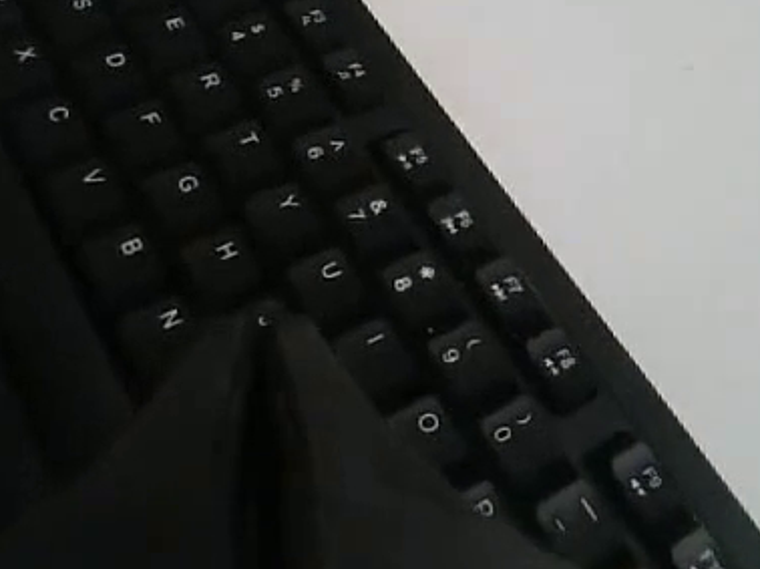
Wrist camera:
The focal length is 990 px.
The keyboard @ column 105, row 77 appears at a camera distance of 0.24 m.
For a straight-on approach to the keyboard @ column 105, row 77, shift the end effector 0.03 m to the left and 0.01 m up.
